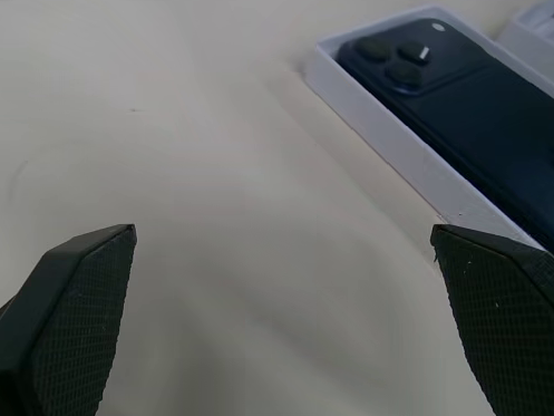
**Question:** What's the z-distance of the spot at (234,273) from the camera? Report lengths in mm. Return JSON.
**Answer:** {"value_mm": 138}

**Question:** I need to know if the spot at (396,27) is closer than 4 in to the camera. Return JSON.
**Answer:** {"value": false}

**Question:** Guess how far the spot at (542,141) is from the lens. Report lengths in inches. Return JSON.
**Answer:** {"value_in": 7.1}

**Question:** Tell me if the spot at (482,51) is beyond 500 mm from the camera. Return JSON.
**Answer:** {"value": false}

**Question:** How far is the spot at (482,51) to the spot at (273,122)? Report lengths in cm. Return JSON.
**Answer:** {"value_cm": 10.7}

